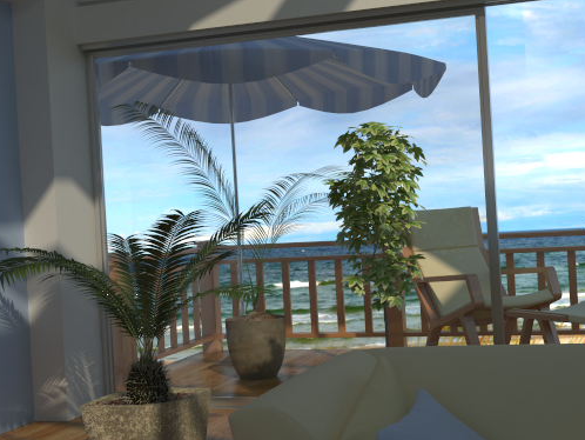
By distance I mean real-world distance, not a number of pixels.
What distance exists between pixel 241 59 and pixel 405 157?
1.20m

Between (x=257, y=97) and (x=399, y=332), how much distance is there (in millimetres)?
1424

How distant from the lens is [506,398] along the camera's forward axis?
2.62 m

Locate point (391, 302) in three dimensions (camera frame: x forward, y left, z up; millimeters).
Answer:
(4470, -424, -354)

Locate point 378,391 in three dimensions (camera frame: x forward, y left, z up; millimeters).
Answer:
(2394, -197, -391)

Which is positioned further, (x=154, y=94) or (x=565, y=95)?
(x=565, y=95)

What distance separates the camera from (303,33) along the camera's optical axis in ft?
17.6

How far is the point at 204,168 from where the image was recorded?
18.3ft

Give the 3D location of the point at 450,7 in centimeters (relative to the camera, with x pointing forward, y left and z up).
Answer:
(511, -77, 104)

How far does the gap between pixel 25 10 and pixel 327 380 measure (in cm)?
364

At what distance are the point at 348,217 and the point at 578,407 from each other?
223cm

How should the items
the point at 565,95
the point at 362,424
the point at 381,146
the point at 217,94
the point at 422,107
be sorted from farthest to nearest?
the point at 565,95
the point at 217,94
the point at 422,107
the point at 381,146
the point at 362,424

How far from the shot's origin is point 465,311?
5157 millimetres

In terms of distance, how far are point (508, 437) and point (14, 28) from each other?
381 cm

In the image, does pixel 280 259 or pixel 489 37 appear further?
pixel 489 37

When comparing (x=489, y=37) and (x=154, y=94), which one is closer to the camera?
(x=154, y=94)

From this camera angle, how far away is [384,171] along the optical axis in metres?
4.65

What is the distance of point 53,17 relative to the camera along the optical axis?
5458 mm

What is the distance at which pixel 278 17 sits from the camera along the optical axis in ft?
17.3

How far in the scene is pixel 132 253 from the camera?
500 centimetres

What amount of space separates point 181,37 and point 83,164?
2.90ft

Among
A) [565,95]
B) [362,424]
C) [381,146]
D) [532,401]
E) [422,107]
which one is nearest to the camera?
[362,424]

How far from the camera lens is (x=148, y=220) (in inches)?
224
